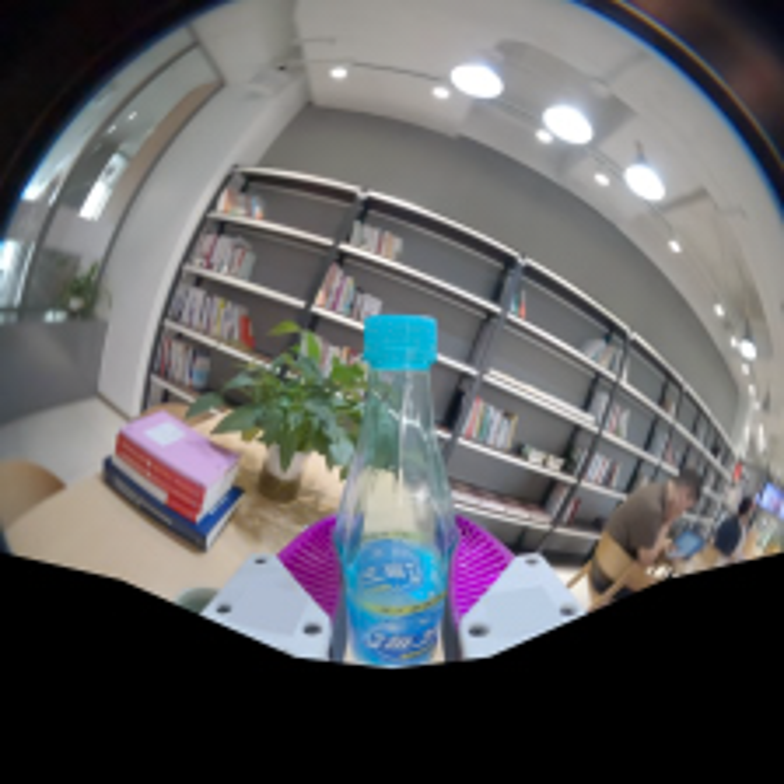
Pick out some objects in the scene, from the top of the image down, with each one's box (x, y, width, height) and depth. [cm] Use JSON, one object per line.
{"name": "bookshelf", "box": [144, 168, 591, 388], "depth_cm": 182.2}
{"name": "green potted plant", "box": [186, 322, 182, 178], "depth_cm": 50.9}
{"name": "pink book", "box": [116, 413, 122, 98], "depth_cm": 38.1}
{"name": "dark blue book", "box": [105, 455, 140, 95], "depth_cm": 34.8}

